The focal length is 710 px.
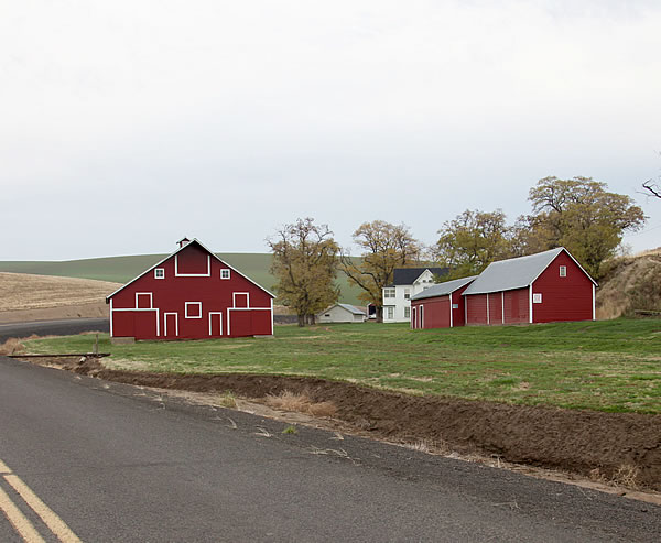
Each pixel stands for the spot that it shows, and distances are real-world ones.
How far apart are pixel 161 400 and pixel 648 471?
36.3ft

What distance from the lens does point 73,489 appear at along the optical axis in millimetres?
7566

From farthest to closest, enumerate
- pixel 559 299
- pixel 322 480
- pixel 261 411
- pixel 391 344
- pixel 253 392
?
pixel 559 299 → pixel 391 344 → pixel 253 392 → pixel 261 411 → pixel 322 480

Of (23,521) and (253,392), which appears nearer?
(23,521)

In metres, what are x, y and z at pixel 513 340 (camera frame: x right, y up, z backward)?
(9.35, -3.54, -36.09)

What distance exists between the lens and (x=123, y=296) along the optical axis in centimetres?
5375

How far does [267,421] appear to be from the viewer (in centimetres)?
1345

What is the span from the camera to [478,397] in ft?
48.6

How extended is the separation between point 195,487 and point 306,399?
9325 mm

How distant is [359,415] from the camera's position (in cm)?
1547

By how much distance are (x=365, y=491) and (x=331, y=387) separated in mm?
10755

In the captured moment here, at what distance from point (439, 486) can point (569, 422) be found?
4.71 meters

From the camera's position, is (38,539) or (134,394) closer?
(38,539)

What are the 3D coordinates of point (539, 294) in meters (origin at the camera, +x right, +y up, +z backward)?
(14.19, -1.57, -48.09)

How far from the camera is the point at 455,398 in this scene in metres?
14.8

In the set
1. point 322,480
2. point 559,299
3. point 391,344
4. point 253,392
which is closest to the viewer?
point 322,480

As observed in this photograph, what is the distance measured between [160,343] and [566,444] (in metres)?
42.9

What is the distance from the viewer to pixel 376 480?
8148 millimetres

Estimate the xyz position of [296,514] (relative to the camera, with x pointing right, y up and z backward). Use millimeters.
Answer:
(-314, -2272, -6605)

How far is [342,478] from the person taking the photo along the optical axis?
8.24m

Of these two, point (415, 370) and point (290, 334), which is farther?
point (290, 334)

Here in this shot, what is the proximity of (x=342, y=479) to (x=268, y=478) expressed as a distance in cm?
85

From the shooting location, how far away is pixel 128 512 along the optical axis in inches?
263
